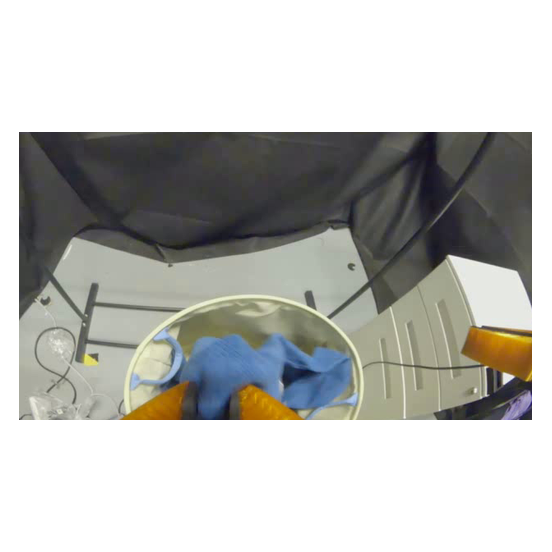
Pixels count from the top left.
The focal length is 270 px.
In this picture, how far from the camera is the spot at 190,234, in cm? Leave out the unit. 89.1
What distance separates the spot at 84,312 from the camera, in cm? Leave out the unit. 65.4
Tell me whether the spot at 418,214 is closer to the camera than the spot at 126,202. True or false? False.
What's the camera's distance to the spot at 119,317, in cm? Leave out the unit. 71.0
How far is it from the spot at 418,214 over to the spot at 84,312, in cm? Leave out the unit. 145.0
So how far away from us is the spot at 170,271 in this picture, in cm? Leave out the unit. 85.6
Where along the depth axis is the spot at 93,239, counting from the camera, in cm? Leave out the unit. 78.0
